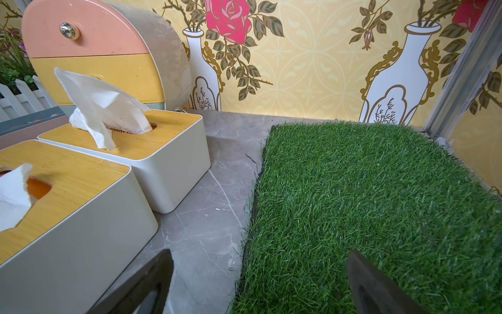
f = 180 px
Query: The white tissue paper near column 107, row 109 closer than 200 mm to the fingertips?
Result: no
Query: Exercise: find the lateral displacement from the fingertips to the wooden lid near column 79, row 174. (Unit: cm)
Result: 19.2 cm to the left
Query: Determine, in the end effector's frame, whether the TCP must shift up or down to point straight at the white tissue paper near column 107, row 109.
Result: up
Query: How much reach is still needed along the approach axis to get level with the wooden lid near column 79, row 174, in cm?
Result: 9.7 cm
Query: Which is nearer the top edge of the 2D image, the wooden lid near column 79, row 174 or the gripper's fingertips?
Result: the wooden lid near column 79, row 174
